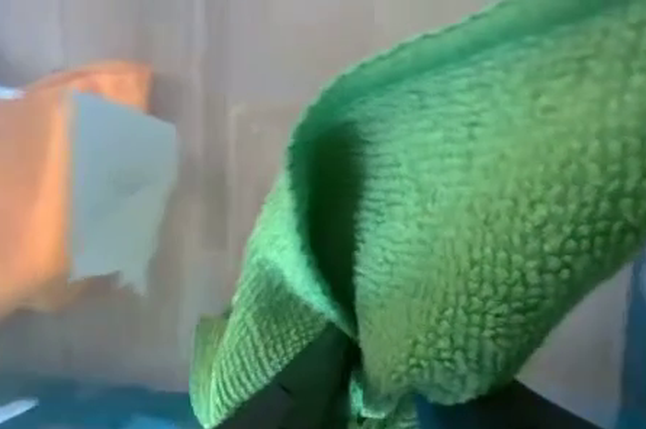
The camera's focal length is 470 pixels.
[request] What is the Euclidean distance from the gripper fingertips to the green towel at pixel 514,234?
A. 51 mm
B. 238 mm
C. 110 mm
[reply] A
